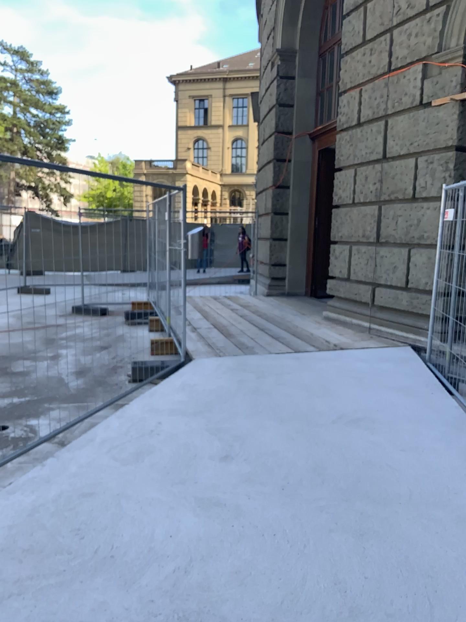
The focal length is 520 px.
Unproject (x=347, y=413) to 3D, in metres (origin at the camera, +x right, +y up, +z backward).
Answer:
(0.87, -0.82, -3.93)

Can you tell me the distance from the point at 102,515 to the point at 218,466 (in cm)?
77

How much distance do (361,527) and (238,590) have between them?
0.73m

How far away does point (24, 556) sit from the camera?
7.72 ft

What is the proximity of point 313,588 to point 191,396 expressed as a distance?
231 centimetres

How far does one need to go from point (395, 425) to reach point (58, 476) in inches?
89.8

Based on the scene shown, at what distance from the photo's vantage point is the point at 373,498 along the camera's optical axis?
2.79 metres

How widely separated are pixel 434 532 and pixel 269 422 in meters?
1.48

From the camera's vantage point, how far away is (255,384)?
463 centimetres

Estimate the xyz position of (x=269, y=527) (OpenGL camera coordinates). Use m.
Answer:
(0.18, -1.09, -2.55)

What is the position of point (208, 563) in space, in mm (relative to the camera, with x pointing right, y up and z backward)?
(-103, -1142, -2299)

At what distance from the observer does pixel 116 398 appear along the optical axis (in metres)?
4.78

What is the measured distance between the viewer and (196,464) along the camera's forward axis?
3.18m

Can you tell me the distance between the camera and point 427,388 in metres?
4.46

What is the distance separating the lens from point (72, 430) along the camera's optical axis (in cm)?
401

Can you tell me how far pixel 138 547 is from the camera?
7.90 ft

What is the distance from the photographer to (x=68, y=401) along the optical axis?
473 centimetres
